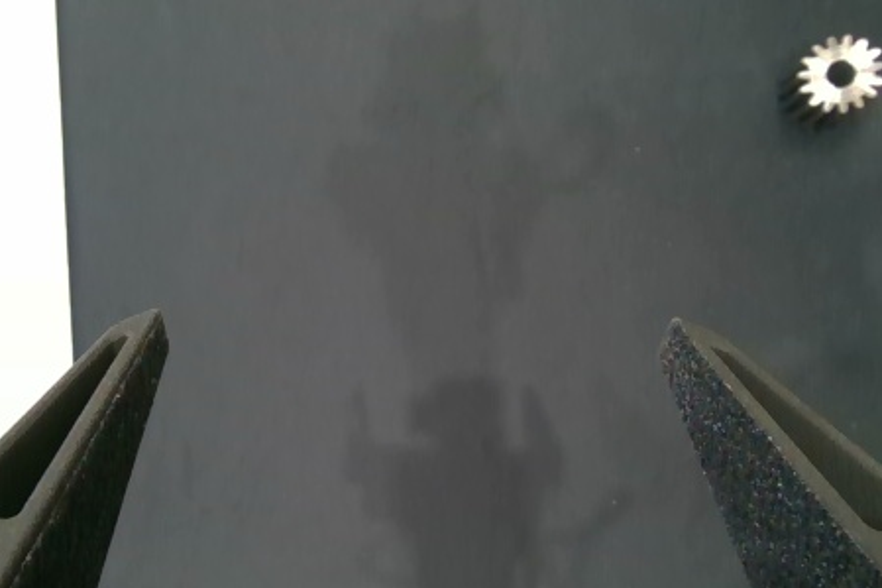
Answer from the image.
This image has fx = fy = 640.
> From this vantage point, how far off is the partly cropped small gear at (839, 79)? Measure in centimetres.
Roughly 35.7 cm
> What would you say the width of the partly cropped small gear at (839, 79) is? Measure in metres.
Roughly 0.039 m
